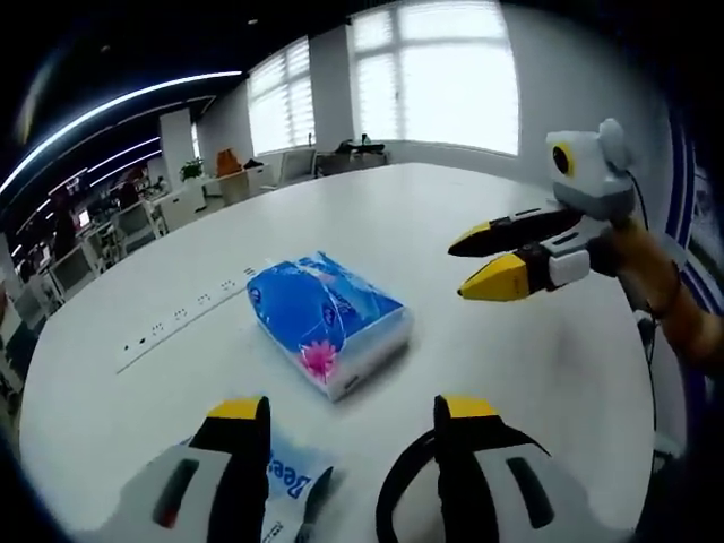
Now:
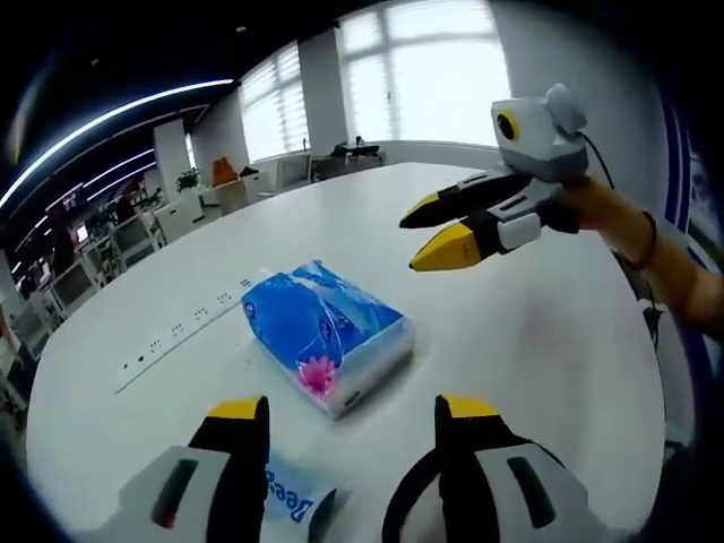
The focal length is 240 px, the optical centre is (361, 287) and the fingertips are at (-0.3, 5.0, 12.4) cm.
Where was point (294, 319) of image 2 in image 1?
[298, 305]
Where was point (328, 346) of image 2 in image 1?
[330, 331]
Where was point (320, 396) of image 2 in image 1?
[321, 378]
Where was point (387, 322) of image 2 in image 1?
[387, 310]
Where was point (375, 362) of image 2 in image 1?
[374, 348]
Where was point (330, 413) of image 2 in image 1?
[330, 395]
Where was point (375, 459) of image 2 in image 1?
[370, 440]
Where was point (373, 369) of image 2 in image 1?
[373, 354]
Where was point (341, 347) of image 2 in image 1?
[343, 331]
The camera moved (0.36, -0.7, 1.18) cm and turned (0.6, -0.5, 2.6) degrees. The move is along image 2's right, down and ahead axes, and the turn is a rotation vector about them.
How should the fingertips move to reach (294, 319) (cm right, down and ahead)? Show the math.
Same point in image 1: (298, 305)
Lens distortion: small
Without the rotation = (298, 305) rotated by (-0.6, 0.5, -2.6) degrees = (301, 310)
Disparity in y = 310 − 319 = -9 px, too small to triangulate
Depth by eye ≈ 18.2 cm
Right of the camera = (x − centre x) × depth ÷ focal length = (294 − 361) × 18.2 ÷ 240 = -5.1 cm
Down from the camera = (y − centre y) × depth ÷ focal length = (319 − 287) × 18.2 ÷ 240 = 2.4 cm
From the fingertips = (right, down, depth) − fingertips = (-5.1, 2.4, 18.2) − (-0.3, 5.0, 12.4) = (-4.8, -2.6, 5.8) cm
Would the fingertips close on that exact spot? no
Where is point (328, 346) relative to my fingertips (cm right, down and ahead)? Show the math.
Same point in image 1: (330, 331)
Lens distortion: too large to triangulate
Depth by eye ≈ 16.0 cm
Right of the camera = (x − centre x) × depth ÷ focal length = (328 − 361) × 16.0 ÷ 240 = -2.2 cm
Down from the camera = (y − centre y) × depth ÷ focal length = (346 − 287) × 16.0 ÷ 240 = 3.9 cm
From the fingertips = (right, down, depth) − fingertips = (-2.2, 3.9, 16.0) − (-0.3, 5.0, 12.4) = (-1.9, -1.1, 3.6) cm
Would the fingertips close on that exact spot? no
